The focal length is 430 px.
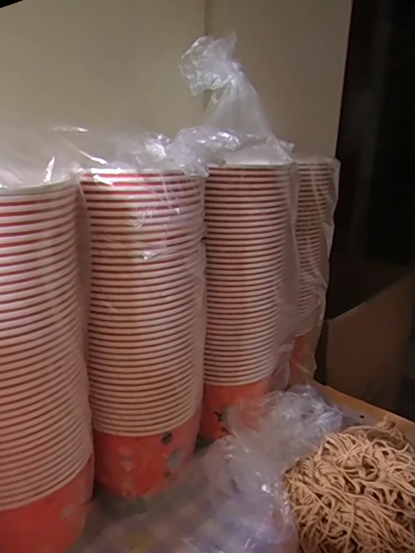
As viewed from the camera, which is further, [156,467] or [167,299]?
[156,467]

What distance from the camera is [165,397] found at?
51.1cm

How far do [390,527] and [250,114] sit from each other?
51.6 centimetres

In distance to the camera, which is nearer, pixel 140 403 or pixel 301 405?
pixel 140 403

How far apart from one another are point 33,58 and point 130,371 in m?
0.64

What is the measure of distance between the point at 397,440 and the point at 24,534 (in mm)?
504

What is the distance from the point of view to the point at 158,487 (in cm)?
55.9

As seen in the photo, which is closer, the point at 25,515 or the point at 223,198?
the point at 25,515

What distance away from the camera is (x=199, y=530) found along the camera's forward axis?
54.8 centimetres

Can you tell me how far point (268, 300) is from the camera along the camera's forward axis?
608 mm

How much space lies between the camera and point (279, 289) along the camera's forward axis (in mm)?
614

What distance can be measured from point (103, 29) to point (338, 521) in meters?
0.84

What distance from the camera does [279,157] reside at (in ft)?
1.88

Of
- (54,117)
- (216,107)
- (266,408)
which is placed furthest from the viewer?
(54,117)

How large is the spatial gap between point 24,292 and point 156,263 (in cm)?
13.8

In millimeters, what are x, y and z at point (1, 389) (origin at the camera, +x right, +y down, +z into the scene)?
(-177, 97, 371)

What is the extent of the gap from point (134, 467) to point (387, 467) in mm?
320

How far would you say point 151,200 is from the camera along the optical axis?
421mm

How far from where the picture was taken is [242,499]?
57.8cm

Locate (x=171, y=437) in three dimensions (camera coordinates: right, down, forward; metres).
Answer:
(-0.045, 0.199, 0.538)

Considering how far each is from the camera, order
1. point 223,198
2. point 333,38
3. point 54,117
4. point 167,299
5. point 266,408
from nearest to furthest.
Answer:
point 167,299
point 223,198
point 266,408
point 54,117
point 333,38

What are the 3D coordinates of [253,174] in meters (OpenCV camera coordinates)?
(0.056, -0.124, 0.527)

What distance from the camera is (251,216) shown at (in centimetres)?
54.9
